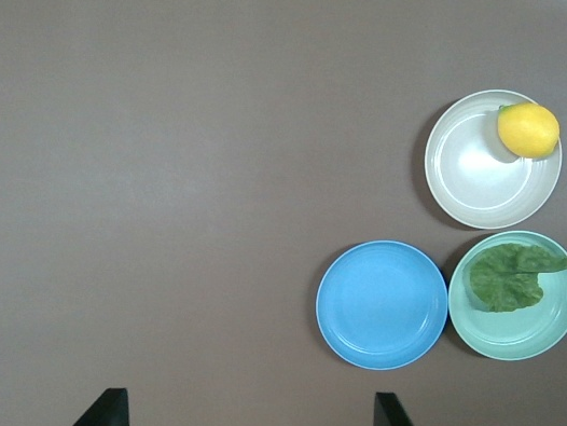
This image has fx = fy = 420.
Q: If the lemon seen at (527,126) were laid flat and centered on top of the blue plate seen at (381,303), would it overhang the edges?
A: no
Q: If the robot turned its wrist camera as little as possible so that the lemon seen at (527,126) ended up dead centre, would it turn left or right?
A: right
